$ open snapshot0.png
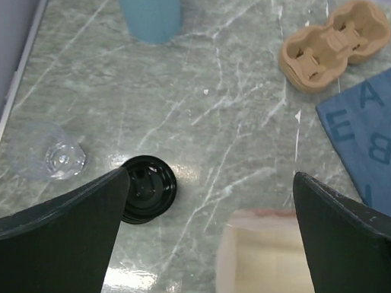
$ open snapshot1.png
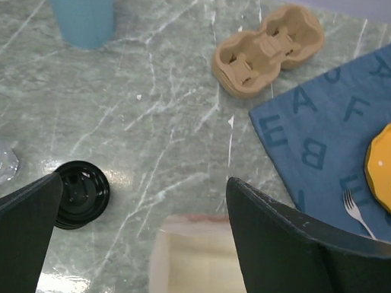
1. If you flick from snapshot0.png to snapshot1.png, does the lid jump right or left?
left
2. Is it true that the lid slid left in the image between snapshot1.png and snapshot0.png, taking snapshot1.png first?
no
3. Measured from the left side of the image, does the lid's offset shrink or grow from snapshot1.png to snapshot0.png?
grow
